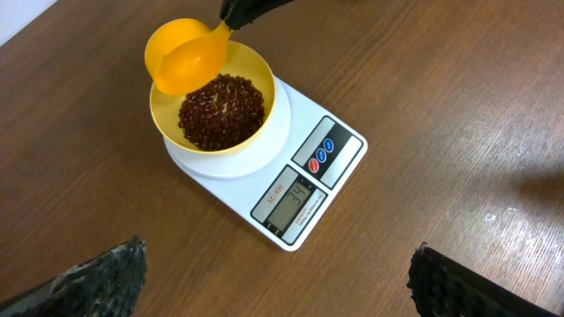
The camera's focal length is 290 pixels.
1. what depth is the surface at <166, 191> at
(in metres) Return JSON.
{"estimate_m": 0.330}
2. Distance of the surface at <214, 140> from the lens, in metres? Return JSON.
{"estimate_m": 0.296}
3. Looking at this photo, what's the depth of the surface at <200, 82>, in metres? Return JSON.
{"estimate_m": 0.257}
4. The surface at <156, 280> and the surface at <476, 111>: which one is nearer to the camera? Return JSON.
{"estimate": "surface at <156, 280>"}
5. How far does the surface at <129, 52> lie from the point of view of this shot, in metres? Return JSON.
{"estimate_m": 0.388}
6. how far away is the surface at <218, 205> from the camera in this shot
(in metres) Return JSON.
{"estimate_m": 0.324}
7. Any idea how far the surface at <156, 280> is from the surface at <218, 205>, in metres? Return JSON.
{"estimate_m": 0.100}
